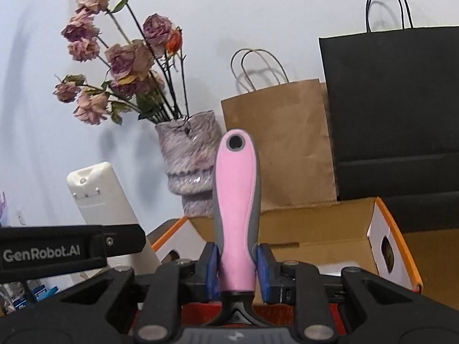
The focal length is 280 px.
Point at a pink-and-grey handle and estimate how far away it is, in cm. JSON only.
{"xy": [237, 164], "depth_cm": 17.0}
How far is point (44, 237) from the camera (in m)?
0.094
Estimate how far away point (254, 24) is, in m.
0.519
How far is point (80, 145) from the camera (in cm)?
83.4
